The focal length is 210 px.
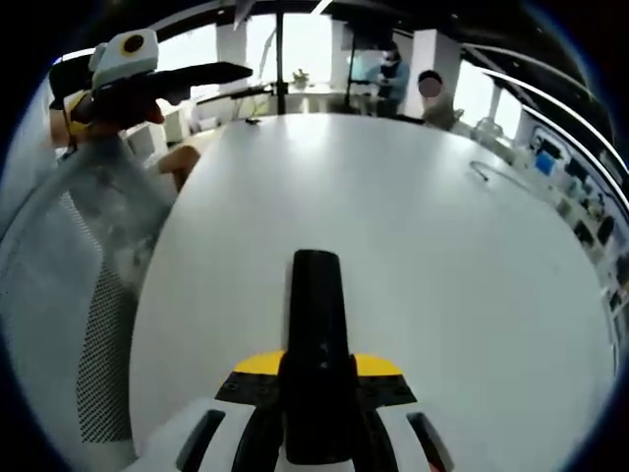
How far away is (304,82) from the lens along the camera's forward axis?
6.807 ft

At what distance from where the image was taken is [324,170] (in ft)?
0.962

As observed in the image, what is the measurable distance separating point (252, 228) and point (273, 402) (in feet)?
0.552

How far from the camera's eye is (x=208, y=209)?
0.223 meters

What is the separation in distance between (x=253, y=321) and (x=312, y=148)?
328 mm

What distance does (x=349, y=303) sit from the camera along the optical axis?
151mm

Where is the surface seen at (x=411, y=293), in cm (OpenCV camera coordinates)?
(7.9, 3.3, 15.7)

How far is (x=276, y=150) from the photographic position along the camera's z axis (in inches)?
13.68

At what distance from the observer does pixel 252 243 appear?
0.620 ft

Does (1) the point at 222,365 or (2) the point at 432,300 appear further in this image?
(2) the point at 432,300

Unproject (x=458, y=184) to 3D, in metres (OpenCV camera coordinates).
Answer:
(0.271, -0.130, 0.311)

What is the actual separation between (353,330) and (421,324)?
5.4 centimetres

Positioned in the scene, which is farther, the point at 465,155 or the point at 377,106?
the point at 377,106

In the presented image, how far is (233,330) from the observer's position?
0.433 feet

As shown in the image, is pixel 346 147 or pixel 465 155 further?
pixel 465 155

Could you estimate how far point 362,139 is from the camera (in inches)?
16.61

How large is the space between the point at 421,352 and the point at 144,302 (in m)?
0.230

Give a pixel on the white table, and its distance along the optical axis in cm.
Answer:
[413, 246], 19.4 cm
